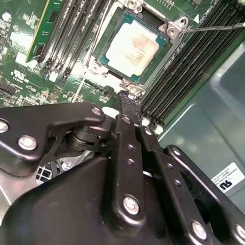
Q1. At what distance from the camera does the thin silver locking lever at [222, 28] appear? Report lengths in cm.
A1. 19.8 cm

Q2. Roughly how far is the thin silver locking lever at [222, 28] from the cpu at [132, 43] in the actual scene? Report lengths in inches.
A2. 3.4 in

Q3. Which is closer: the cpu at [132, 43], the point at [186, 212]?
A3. the point at [186, 212]

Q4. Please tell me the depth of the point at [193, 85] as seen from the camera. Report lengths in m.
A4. 0.229 m

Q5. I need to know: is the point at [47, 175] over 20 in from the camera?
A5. no

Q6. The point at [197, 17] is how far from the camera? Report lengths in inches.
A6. 7.7 in

